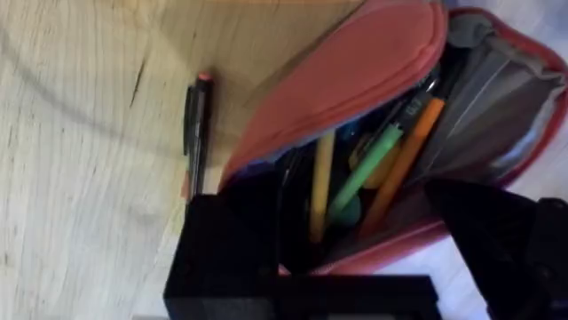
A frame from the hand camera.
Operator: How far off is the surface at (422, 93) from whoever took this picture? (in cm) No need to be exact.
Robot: 18 cm
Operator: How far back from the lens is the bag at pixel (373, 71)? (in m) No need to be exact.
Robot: 0.17 m
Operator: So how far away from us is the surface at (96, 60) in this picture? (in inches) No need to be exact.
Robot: 7 in
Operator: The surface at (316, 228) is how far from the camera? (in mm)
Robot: 210 mm
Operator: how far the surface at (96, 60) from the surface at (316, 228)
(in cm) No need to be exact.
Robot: 17 cm
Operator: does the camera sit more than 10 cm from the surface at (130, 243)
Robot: Yep
